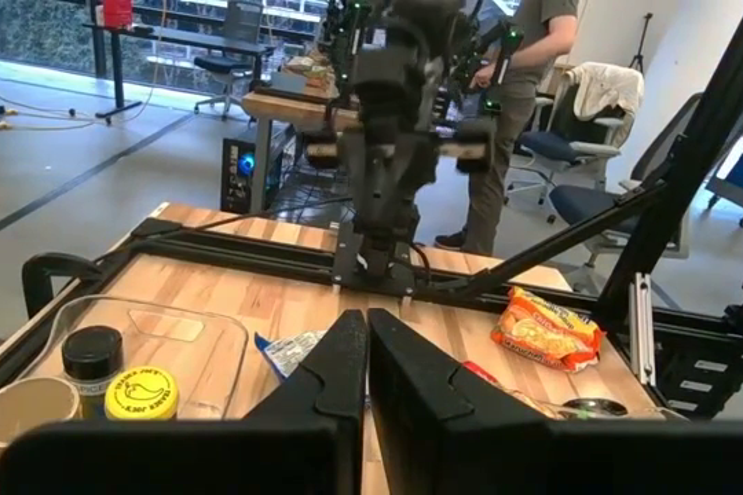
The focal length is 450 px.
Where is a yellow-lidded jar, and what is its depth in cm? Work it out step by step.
Position in the image: (143, 391)
Edges: (106, 392), (178, 392)
Size in the image = 178 − 106 = 72 px
True size ≈ 4.8 cm
Distance from the camera = focal length × true size ÷ size in the image = 450 × 4.8 ÷ 72 = 30.0 cm
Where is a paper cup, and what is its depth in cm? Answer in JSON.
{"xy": [37, 400], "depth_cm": 30.1}
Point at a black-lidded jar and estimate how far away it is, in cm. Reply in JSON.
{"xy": [92, 344], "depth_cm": 35.4}
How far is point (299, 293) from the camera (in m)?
0.656
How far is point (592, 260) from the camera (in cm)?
254.4
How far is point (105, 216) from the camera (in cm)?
253.8
